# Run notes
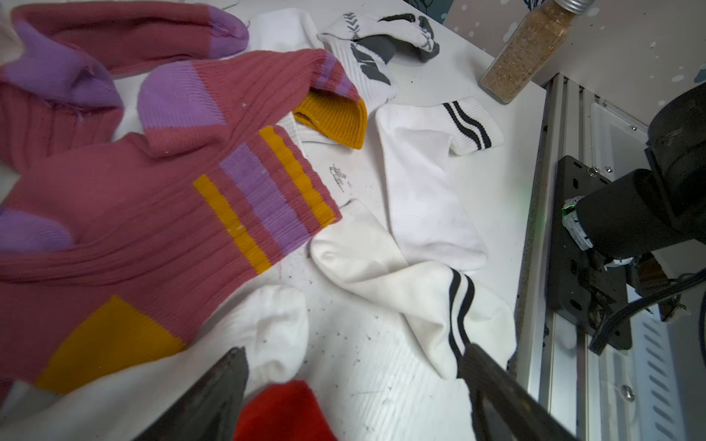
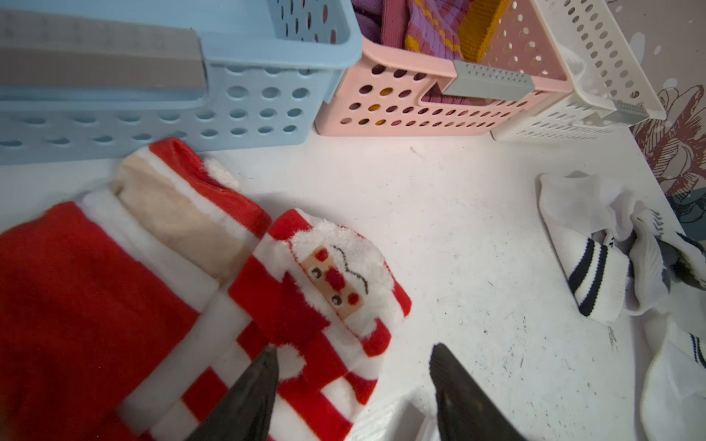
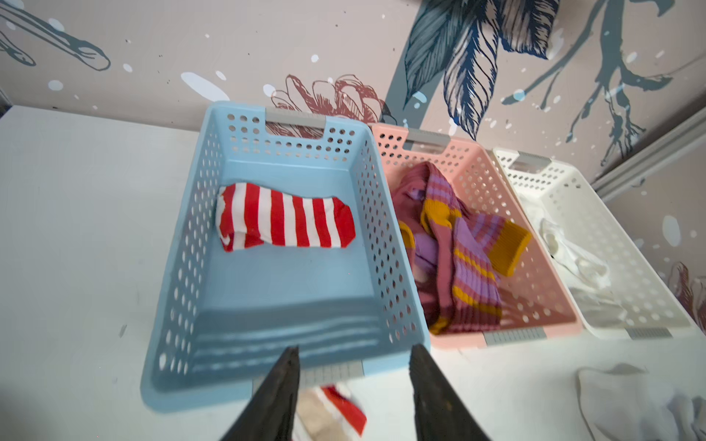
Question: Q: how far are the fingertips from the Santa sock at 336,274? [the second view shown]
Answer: roughly 37mm

